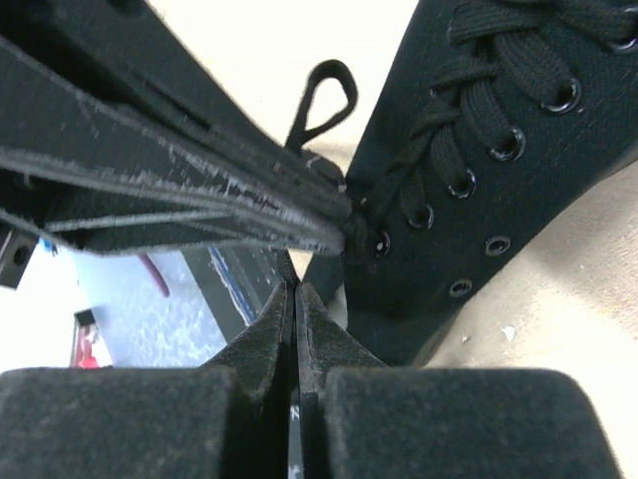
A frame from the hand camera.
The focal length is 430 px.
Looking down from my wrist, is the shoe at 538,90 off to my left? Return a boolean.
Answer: False
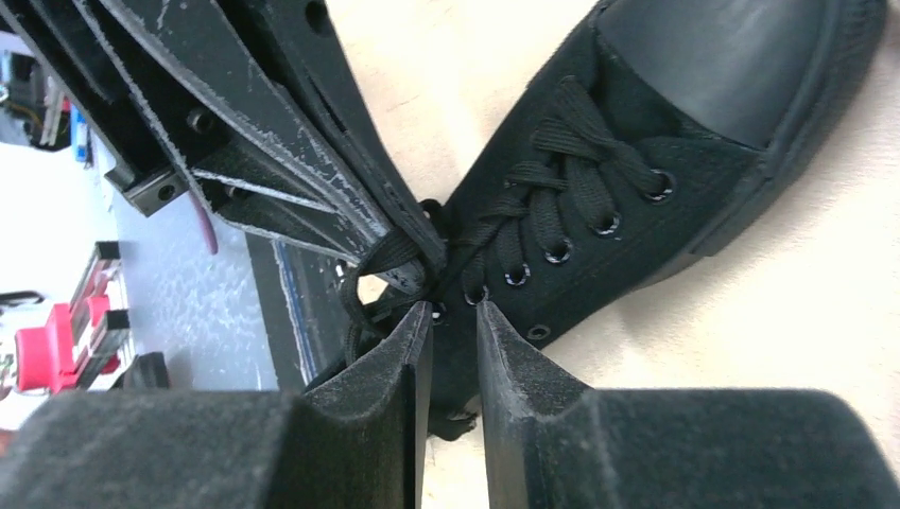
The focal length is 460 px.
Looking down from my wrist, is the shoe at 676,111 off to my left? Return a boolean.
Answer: False
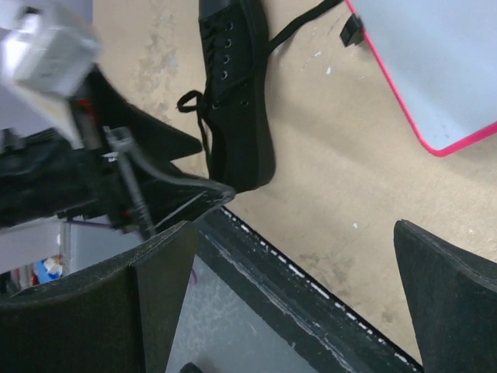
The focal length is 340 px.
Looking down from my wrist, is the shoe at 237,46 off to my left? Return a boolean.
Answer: True
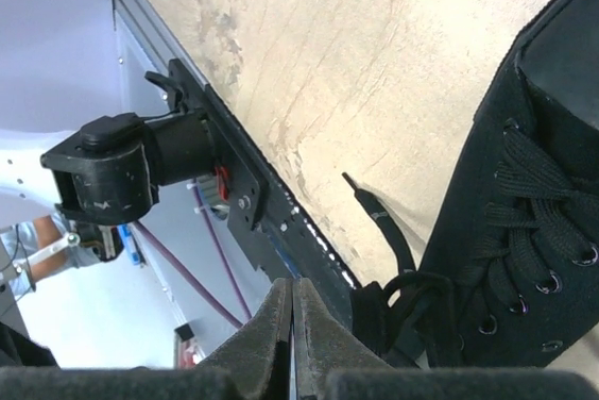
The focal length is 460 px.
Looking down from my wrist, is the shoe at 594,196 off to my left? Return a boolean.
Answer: False
